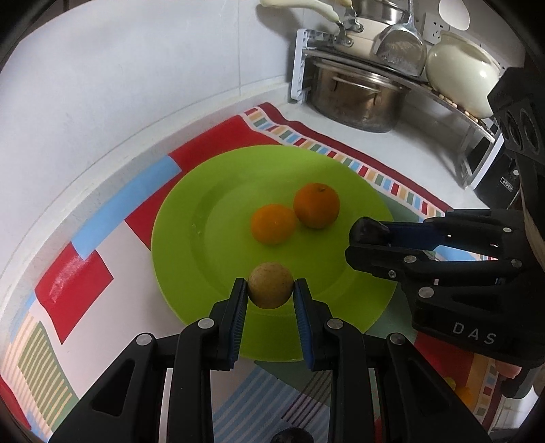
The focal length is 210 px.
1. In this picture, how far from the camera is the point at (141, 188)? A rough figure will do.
Depth: 0.20 m.
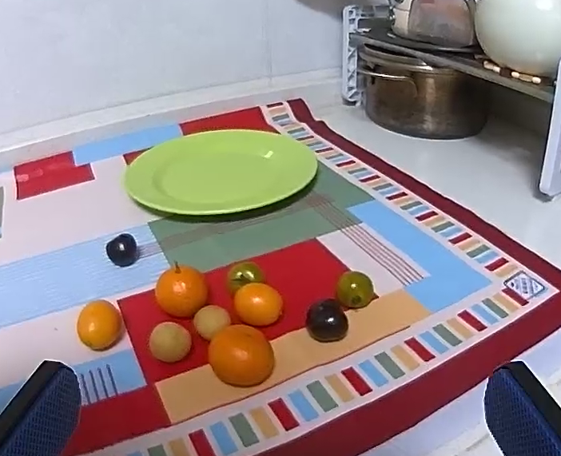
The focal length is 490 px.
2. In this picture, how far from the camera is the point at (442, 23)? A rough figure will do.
Depth: 0.57 m.
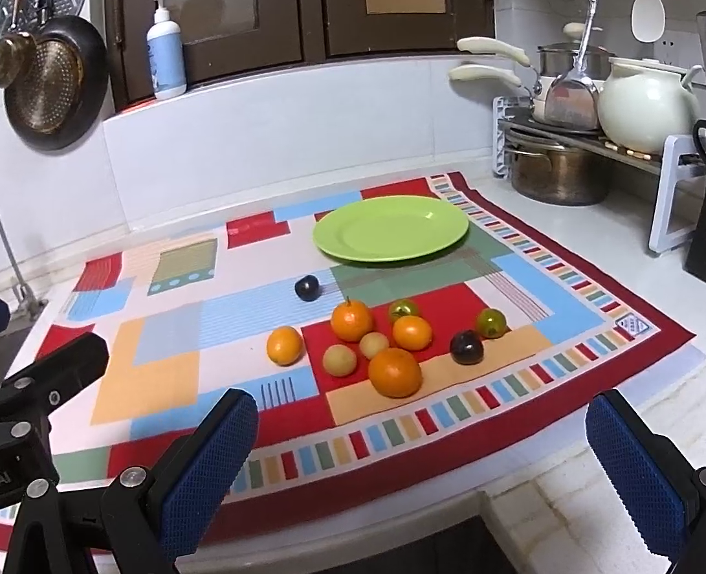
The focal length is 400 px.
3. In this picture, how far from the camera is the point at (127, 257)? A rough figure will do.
Depth: 0.62 m.
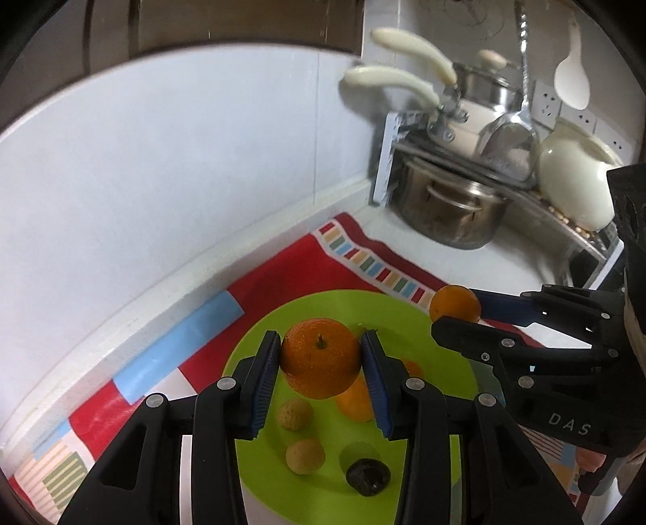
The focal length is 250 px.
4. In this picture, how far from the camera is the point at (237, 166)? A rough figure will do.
Depth: 0.20 m.
